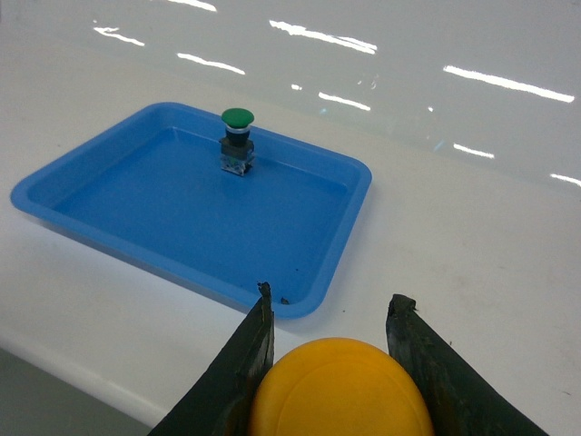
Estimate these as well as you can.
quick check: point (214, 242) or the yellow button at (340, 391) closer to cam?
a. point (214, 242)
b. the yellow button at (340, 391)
b
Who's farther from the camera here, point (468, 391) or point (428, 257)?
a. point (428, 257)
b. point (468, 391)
a
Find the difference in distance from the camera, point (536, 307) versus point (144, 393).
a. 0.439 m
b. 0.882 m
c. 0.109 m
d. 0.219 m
c
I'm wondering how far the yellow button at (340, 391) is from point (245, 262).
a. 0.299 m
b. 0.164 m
a
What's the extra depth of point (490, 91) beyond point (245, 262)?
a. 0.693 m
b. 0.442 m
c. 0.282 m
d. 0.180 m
d
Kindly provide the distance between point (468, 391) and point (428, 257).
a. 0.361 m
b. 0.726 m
a
